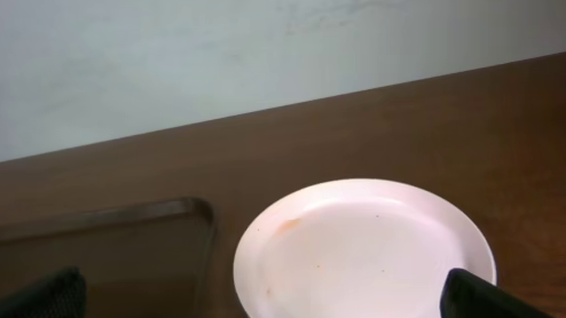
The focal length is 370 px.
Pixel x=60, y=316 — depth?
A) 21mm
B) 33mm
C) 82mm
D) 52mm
C)
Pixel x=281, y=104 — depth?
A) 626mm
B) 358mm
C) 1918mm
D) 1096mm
A)
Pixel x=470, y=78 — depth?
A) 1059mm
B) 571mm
B)
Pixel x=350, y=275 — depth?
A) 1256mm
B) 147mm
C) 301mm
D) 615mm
C)
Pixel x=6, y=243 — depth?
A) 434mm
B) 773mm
A)
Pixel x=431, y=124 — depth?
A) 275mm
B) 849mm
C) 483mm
C)
